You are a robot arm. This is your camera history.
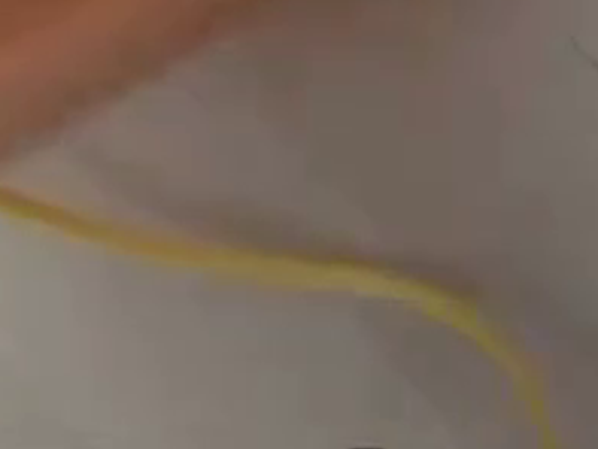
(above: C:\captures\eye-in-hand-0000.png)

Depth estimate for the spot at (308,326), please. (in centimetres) 11.8 centimeters.
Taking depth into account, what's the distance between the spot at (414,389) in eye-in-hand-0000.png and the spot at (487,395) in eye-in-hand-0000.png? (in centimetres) 0.9 centimeters.
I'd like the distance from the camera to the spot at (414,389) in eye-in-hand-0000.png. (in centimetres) 11.6 centimeters.
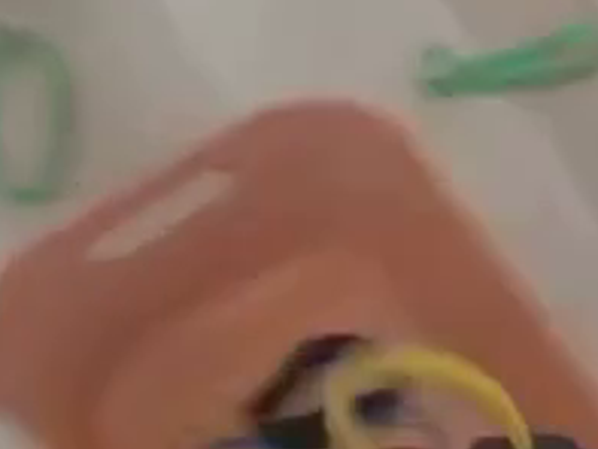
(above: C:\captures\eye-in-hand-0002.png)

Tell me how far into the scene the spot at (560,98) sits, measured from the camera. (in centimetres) 38.0 centimeters.
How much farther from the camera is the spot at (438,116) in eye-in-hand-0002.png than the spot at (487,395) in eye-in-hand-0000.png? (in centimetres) 26.7 centimeters.
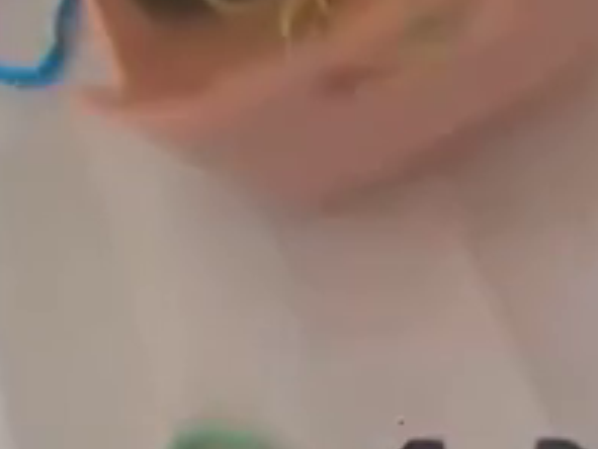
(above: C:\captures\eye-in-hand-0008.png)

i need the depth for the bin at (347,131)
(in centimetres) 23.6 centimeters.
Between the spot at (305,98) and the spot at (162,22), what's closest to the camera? The spot at (305,98).
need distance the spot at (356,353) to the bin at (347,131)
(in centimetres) 6.0 centimeters.
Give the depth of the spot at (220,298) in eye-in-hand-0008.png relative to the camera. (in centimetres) 28.0 centimeters.
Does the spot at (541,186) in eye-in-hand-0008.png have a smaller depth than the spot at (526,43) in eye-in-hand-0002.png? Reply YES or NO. YES.
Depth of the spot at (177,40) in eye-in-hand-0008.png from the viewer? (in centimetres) 30.1 centimeters.
